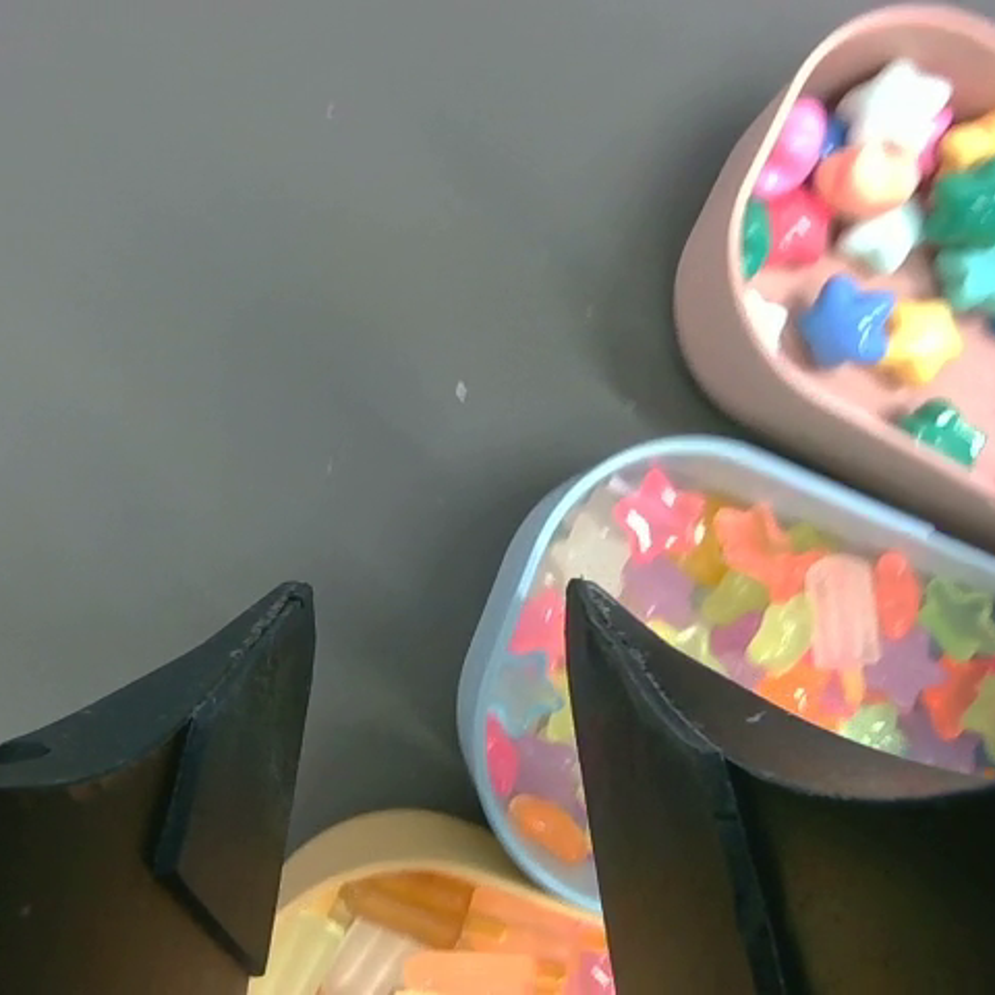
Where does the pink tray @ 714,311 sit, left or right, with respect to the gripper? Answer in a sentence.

Relative to my fingers, the pink tray @ 714,311 is on my right.

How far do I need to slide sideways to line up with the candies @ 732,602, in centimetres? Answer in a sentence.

The off-center distance of the candies @ 732,602 from the gripper centerline is 7.2 centimeters right.

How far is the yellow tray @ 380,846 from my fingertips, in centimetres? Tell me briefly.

Distance from the fingertips to the yellow tray @ 380,846: 6.0 centimeters.

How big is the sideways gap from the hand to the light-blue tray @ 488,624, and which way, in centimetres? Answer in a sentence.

The TCP must translate sideways to align with the light-blue tray @ 488,624, by 1.2 centimeters right.

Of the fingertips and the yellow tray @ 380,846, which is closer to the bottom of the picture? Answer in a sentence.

The yellow tray @ 380,846 is closer to the bottom edge than the fingertips.

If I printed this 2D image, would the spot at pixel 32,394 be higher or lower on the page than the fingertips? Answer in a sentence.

The spot at pixel 32,394 is higher in the 2D image.

